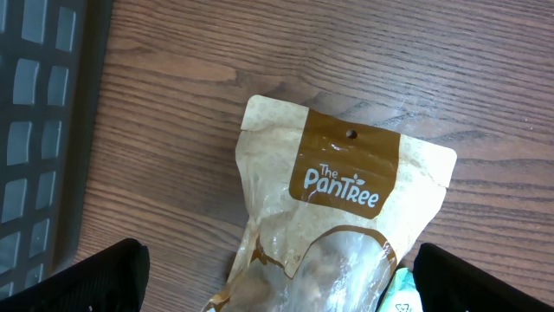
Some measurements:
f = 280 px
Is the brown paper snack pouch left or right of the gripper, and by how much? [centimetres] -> 4.4 centimeters right
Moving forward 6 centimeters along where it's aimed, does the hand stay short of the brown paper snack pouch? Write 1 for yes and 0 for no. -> 1
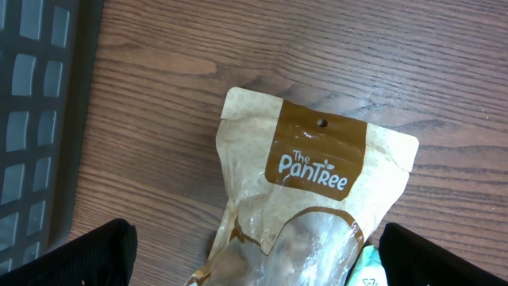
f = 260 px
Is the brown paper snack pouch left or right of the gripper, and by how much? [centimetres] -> 4.4 centimeters right
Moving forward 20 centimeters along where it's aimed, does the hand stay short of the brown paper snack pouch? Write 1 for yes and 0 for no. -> 0
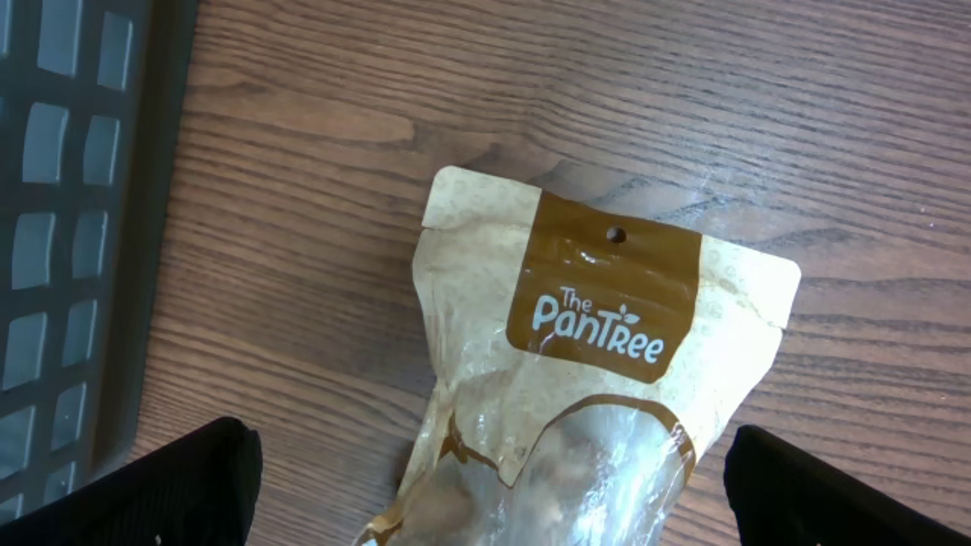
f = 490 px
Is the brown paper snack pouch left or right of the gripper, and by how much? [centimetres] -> 4.4 centimeters right
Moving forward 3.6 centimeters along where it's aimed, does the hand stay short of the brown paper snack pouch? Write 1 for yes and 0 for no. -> 1
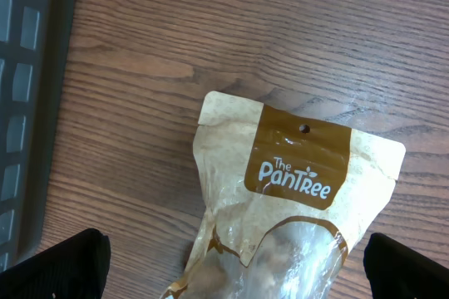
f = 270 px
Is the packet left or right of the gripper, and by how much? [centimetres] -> 4.6 centimeters right
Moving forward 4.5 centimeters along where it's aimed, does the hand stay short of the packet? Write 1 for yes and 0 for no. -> 1
